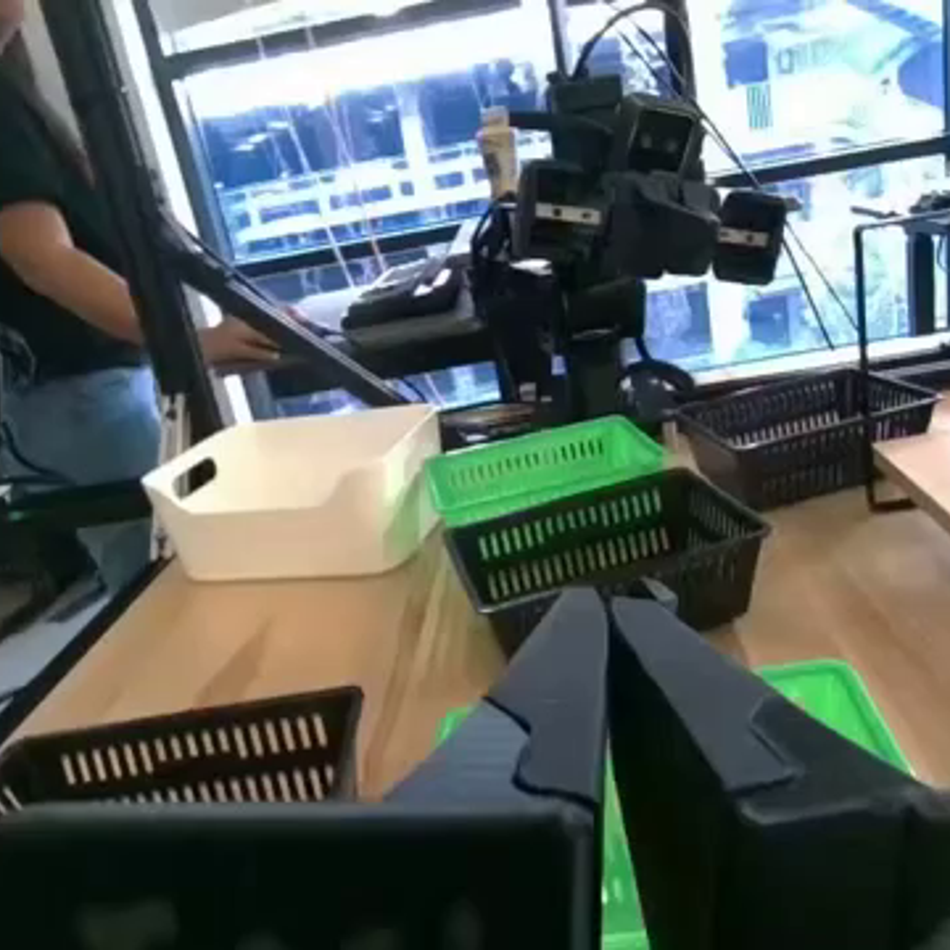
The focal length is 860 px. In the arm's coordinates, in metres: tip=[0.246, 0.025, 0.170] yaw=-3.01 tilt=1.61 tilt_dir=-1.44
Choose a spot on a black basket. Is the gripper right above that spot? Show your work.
Black basket: pixel (653, 526)
Going straight down, the gripper lands: below the image
Error right in the image ~ 0.042 m
Error up in the image ~ 0.404 m
Image right, in the arm's axes = (cos(yaw), sin(yaw)) = (cos(-3.01), sin(-3.01)) = (-0.991, -0.131)
Image up, in the arm's axes = (-sin(yaw), cos(yaw)) = (0.131, -0.991)
Move = error right * image right + error up * image up = 0.042 * (-0.991, -0.131) + 0.404 * (0.131, -0.991) = (0.011, -0.406) m
Goal = tip + move = (0.246, 0.025) + (0.011, -0.406) = (0.257, -0.381) m
Distance to move = sqrt(0.011**2 + (-0.406)**2) = 0.406 m
Lined up (within 0.02 m)? 0.406 >= 0.02, so no
